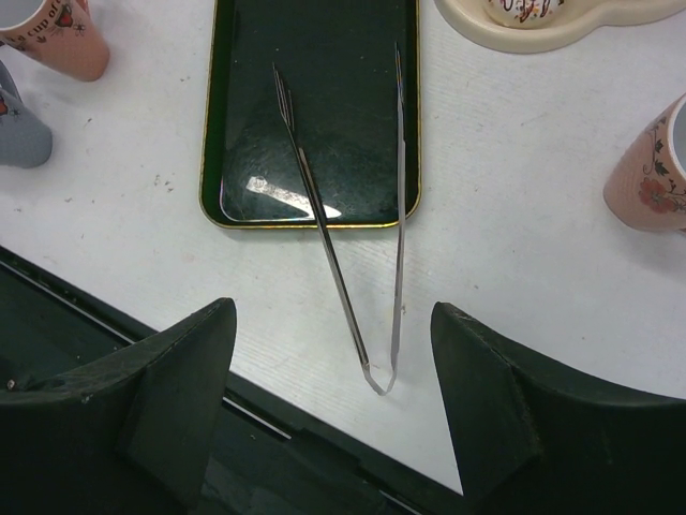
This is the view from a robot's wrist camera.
Query: how much left or right till im lined up with the pink ceramic cup @ x=644, y=192
[millimeters] Roughly is fine. Number only. Count left as positive.
Result: -198
Query: The distance from the gripper fingertips to the grey cup @ x=25, y=134 is what (millimeters)? Roughly is fine. Number only.
Result: 376
Query: Would the tool's pointing direction hit within 20 millimetres of the dark green tray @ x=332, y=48?
Result: No.
